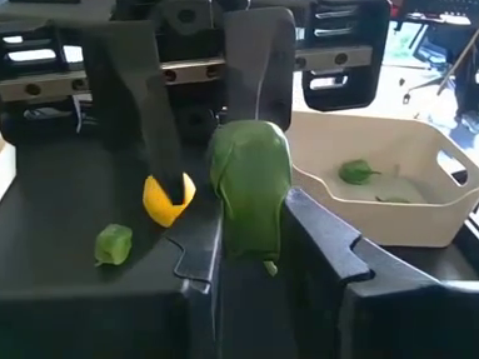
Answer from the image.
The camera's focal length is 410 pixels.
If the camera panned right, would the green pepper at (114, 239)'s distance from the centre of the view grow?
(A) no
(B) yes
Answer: (B)
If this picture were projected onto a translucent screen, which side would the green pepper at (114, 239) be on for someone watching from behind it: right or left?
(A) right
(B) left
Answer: (A)
